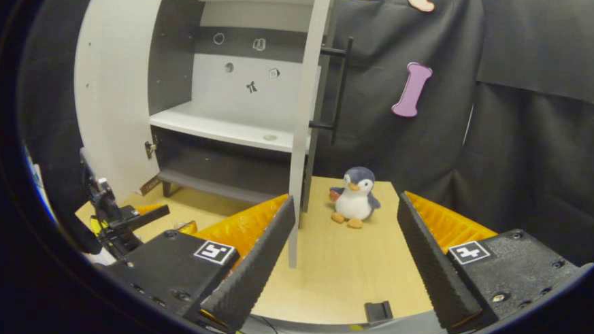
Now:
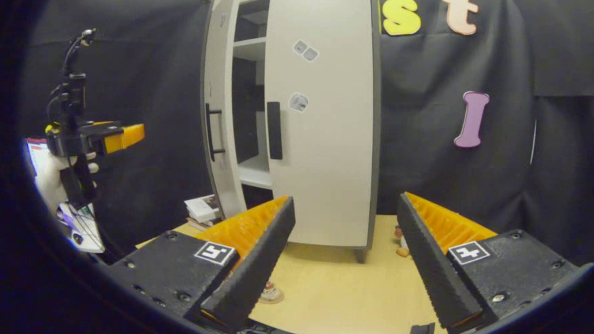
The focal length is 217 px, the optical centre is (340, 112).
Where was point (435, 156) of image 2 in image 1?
[372, 120]
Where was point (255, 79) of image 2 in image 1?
[200, 21]
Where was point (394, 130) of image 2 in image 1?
[332, 90]
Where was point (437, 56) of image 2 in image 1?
[389, 24]
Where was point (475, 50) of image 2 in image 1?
[429, 27]
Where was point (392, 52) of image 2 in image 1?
[346, 13]
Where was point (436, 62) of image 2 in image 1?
[387, 30]
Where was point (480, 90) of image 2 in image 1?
[425, 64]
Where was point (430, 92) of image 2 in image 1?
[375, 57]
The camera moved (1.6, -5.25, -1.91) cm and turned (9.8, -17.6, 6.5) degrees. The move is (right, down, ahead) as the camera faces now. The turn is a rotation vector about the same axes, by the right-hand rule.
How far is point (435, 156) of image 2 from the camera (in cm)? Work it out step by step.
In image 1: (372, 120)
Lens distortion: too large to triangulate
Depth by eye ≈ 97.2 cm
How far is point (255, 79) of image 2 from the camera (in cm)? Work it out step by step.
In image 1: (200, 21)
Lens distortion: too large to triangulate
Depth by eye ≈ 82.8 cm
